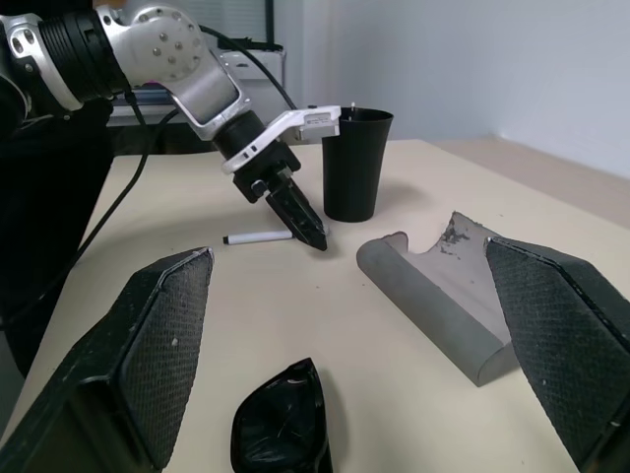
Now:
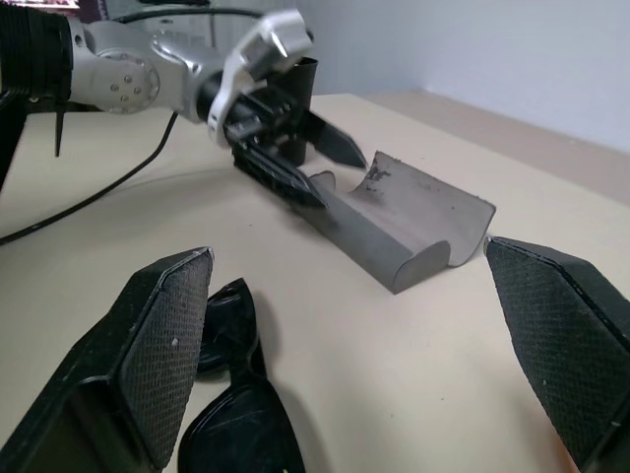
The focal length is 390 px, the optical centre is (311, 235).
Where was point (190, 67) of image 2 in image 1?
moved
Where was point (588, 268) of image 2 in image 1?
on the gripper
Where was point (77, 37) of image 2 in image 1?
moved
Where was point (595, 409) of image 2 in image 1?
on the gripper
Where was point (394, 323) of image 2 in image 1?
[479, 425]
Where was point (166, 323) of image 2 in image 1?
on the gripper
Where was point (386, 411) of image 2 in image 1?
out of view
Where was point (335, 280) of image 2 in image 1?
[409, 362]
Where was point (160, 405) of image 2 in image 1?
on the gripper
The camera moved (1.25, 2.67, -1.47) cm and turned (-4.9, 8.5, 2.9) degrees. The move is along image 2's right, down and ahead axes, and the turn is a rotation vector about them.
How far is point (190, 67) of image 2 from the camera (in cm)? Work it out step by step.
In image 1: it moved, so can't triangulate
Estimated depth ≈ 31.9 cm
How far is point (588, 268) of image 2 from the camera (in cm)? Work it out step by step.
In image 1: it moves with the camera, so can't triangulate
Estimated depth ≈ 7.2 cm
